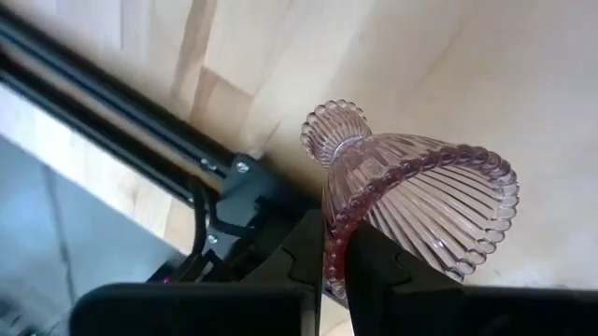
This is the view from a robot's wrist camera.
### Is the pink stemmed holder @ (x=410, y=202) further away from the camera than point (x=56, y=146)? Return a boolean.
False

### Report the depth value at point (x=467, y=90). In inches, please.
About 7in.

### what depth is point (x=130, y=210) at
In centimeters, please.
About 39cm.

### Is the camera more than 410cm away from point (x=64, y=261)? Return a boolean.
False

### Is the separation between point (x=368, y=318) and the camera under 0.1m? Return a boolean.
True

